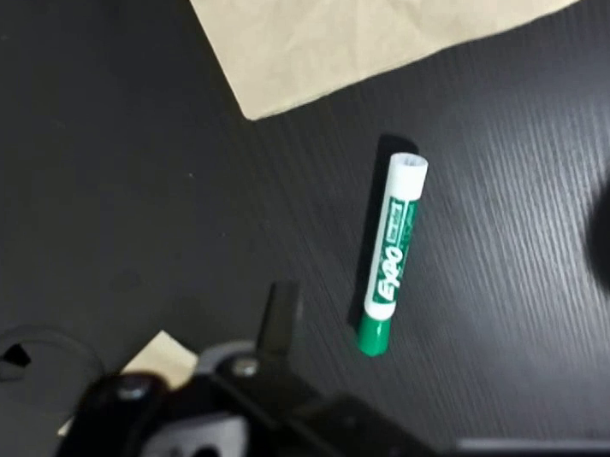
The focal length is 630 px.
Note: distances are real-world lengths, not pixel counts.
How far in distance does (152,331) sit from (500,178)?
0.210 meters

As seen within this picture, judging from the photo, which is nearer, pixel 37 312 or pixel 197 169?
pixel 197 169

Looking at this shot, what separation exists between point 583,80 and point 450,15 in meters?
0.071

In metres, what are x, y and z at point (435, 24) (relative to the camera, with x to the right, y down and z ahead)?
(0.058, -0.091, 0.276)

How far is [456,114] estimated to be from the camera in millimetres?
296

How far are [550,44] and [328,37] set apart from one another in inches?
3.96

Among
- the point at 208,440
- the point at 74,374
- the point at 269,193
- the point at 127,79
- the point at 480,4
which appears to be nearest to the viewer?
the point at 208,440

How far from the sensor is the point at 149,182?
32.1 cm

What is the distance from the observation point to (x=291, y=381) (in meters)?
0.112

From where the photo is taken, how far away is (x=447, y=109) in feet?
0.970

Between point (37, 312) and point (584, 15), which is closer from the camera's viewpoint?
point (584, 15)

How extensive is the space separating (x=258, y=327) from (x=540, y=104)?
0.193 meters

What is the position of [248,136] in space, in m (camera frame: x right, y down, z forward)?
(-0.027, -0.045, 0.307)

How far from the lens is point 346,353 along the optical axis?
0.368 metres

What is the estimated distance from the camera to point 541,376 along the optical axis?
372mm

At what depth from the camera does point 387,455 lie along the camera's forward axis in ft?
0.278

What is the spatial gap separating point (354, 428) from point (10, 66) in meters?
0.270

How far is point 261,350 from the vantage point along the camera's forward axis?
0.123m

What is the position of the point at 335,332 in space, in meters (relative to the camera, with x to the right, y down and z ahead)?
(0.018, 0.060, 0.361)

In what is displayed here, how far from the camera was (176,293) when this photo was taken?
0.352 meters

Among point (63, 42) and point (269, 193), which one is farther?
point (269, 193)

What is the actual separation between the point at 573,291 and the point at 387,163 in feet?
0.435

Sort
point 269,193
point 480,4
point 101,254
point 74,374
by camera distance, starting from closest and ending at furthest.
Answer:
point 480,4
point 269,193
point 101,254
point 74,374
